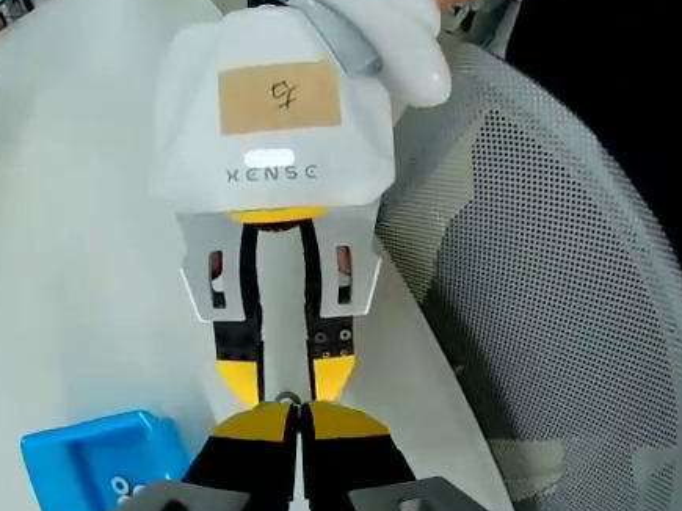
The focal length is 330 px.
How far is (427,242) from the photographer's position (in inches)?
10.59

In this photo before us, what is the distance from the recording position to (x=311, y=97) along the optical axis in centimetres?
6.2

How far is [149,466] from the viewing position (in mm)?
171

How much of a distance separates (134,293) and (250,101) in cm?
23.1

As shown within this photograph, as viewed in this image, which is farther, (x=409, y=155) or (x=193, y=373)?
(x=409, y=155)

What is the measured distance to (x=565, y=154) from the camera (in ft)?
0.56

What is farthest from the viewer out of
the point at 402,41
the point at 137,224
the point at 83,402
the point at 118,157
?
the point at 118,157

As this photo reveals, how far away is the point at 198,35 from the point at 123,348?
9.20 inches

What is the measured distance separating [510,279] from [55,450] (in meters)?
0.36

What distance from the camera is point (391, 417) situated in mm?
214

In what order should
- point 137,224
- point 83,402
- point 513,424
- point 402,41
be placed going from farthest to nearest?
point 137,224
point 513,424
point 83,402
point 402,41

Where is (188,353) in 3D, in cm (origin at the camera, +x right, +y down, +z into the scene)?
(-10.9, 7.2, 21.4)

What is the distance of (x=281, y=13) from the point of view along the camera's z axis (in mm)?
59

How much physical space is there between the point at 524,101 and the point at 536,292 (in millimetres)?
129

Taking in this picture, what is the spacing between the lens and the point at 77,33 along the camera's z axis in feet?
1.38

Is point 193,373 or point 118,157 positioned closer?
point 193,373

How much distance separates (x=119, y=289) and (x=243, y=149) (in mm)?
235

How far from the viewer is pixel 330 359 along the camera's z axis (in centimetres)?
15.7

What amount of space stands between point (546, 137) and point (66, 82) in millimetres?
628

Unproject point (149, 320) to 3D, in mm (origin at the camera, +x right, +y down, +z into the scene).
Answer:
(-145, 51, 220)

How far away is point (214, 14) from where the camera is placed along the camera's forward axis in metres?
0.43

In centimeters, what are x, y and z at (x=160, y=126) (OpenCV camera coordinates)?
(-4.2, -3.1, 6.6)

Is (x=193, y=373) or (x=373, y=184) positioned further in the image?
(x=193, y=373)
